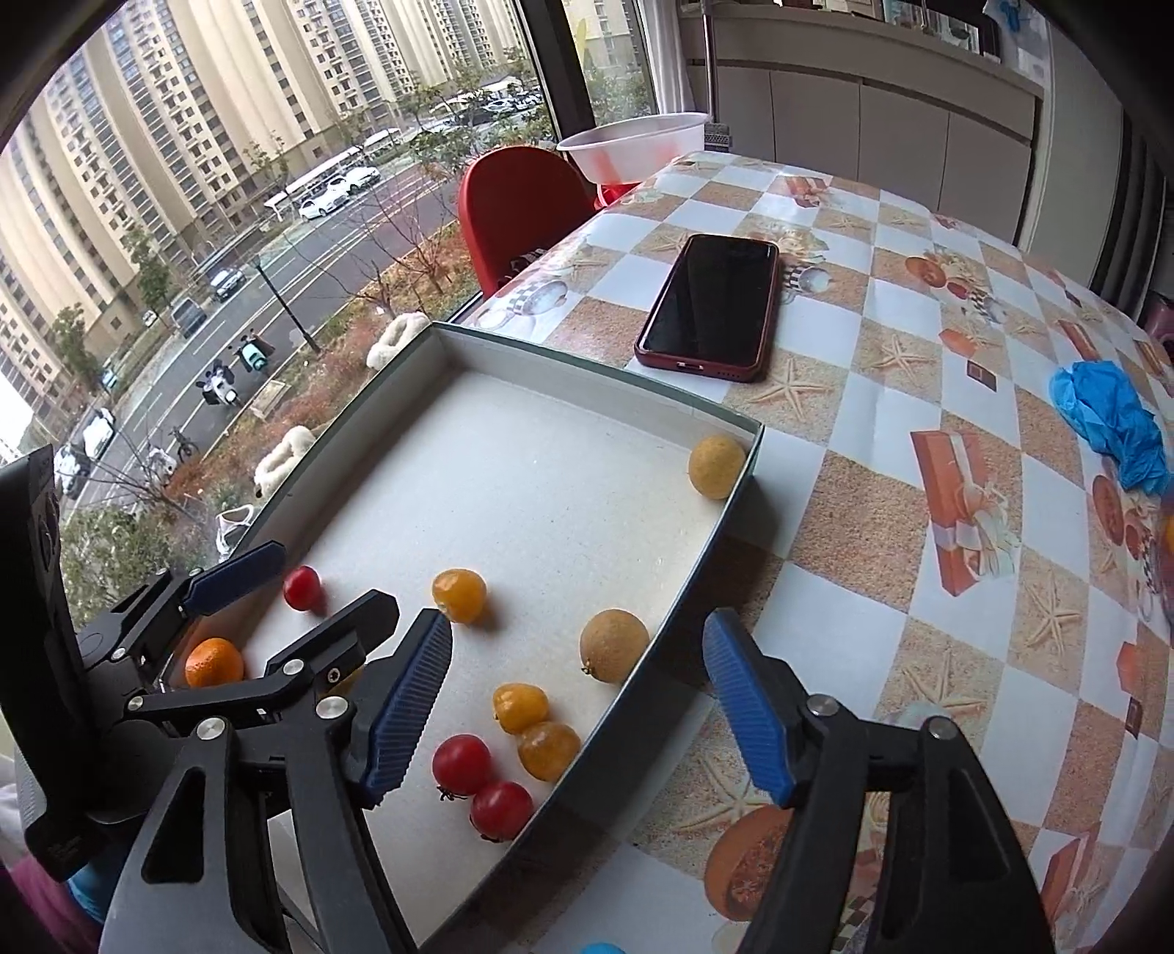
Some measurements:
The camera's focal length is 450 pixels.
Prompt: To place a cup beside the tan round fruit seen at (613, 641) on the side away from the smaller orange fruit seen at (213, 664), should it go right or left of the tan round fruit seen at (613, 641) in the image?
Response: right

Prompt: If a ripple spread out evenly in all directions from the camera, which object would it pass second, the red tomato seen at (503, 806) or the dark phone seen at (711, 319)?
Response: the dark phone

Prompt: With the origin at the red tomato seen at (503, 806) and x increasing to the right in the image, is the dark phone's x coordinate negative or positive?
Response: positive

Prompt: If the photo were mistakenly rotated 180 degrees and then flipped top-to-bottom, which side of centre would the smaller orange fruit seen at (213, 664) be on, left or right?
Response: right

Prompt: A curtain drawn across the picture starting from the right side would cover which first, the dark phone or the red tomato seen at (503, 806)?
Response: the dark phone

